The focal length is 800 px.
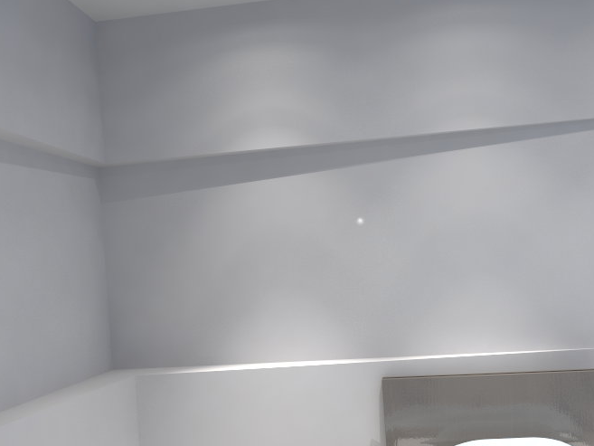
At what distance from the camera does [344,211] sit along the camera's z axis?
4.12m

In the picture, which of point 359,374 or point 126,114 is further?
point 126,114

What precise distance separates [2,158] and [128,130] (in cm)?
100

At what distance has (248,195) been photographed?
13.8 feet

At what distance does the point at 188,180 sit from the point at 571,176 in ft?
6.30

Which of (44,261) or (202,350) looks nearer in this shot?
(44,261)

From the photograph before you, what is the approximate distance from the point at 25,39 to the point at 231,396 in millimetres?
1915

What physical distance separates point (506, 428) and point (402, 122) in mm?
1546

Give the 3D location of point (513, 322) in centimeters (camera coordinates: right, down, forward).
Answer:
(106, 49, 398)

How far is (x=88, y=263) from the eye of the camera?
4059 mm

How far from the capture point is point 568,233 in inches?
156

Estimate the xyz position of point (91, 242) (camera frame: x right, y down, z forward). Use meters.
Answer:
(-1.07, 0.10, 4.13)

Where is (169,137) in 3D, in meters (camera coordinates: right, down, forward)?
(-0.66, -0.44, 4.16)

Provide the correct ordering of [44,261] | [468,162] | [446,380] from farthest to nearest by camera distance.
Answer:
[468,162] → [446,380] → [44,261]

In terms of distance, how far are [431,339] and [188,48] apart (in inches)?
76.3

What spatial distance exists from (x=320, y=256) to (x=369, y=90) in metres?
0.86

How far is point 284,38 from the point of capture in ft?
13.5

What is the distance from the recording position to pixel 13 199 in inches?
131

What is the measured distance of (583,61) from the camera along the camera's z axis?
396 centimetres

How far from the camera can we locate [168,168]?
4.26 m

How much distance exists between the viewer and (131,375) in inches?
156

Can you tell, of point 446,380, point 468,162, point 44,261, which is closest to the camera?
point 44,261
